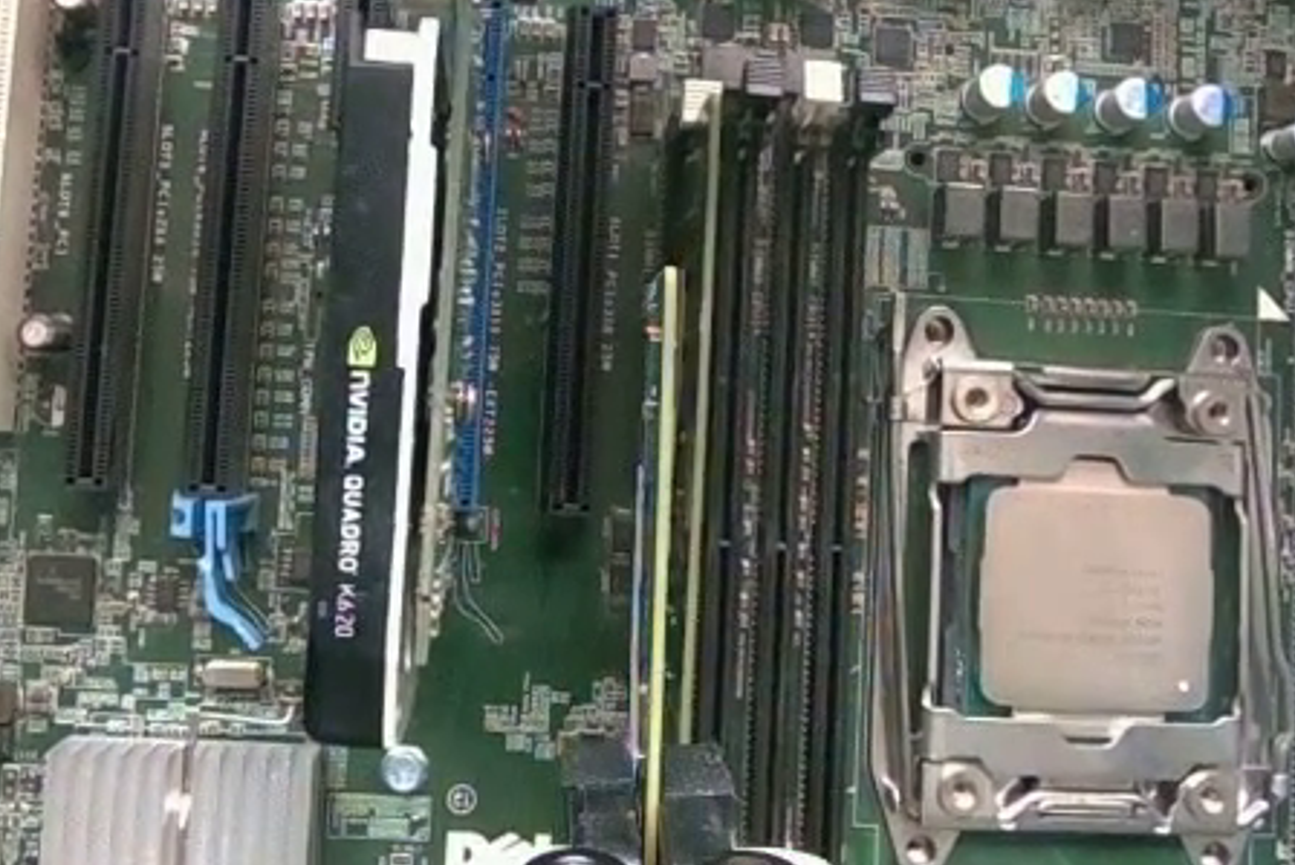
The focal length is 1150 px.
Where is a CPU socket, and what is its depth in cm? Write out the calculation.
Position in the image: (1082, 669)
Endpoints: (1075, 832), (1092, 372)
Size in pixels = √((1092 − 1075)² + (832 − 372)²) = 460 px
Physical size ≈ 8.3 cm
Distance from the camera = focal length × physical size ÷ size in pixels = 1150 × 8.3 ÷ 460 = 20.8 cm
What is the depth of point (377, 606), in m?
0.13
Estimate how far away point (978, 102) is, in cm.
21.1
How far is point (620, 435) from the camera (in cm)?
20.7
